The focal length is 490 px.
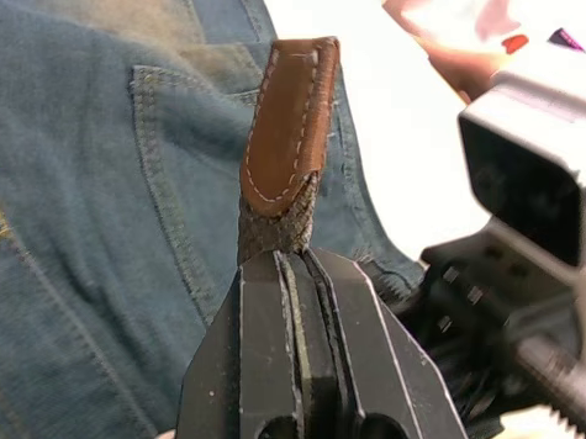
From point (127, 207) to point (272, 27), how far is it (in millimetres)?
282

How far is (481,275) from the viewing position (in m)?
0.150

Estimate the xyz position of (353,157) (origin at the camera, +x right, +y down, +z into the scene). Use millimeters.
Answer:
(45, -47, 372)

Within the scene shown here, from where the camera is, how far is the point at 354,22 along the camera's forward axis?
1.949 feet

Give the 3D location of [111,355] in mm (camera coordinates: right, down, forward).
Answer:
(-77, 58, 199)

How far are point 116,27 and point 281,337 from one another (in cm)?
31.2

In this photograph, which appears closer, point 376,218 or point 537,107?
point 537,107

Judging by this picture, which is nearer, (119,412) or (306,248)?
(306,248)

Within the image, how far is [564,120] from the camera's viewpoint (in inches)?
4.78

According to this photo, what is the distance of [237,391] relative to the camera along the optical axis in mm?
59

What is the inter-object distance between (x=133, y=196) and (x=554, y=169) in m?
0.196

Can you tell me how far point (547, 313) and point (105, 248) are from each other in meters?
0.184

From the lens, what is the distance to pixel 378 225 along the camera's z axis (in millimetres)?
362

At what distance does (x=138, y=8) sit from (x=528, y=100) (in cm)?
31.0

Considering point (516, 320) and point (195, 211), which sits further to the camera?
point (195, 211)

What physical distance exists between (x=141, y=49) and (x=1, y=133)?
0.319 ft

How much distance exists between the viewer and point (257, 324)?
0.216 feet

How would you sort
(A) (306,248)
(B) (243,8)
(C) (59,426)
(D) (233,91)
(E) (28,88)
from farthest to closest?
1. (B) (243,8)
2. (D) (233,91)
3. (E) (28,88)
4. (C) (59,426)
5. (A) (306,248)

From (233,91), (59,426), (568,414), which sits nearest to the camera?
(568,414)

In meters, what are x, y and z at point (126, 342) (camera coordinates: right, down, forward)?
(-0.073, 0.054, 0.206)

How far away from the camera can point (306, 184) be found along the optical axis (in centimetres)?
10.0

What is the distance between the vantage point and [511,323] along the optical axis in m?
0.135

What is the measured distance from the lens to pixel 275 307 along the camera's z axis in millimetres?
69
